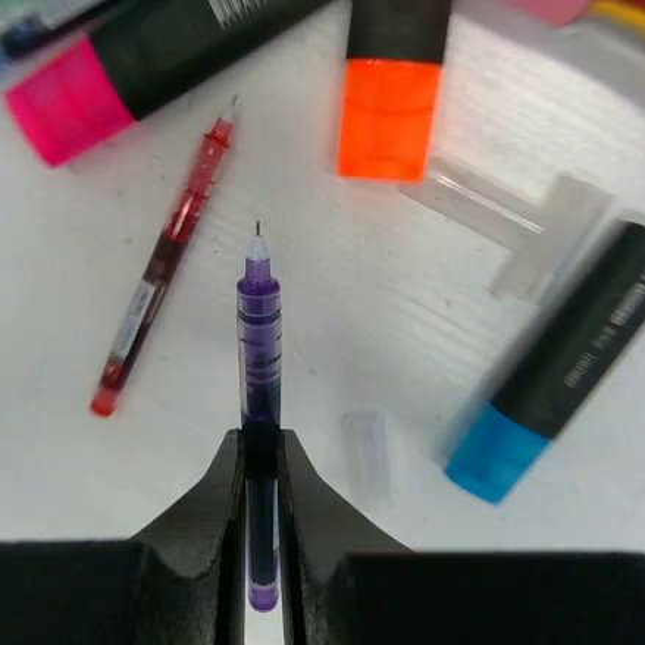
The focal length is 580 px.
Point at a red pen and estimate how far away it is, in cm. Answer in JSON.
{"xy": [162, 265], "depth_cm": 19.4}
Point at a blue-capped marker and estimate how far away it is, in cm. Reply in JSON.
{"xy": [567, 368], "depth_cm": 18.9}
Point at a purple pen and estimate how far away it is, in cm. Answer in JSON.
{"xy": [257, 318], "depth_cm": 11.9}
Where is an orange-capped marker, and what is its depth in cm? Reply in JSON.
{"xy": [388, 88], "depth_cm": 16.0}
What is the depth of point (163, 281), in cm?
19.7
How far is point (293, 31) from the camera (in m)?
0.169
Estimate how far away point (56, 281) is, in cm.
20.7
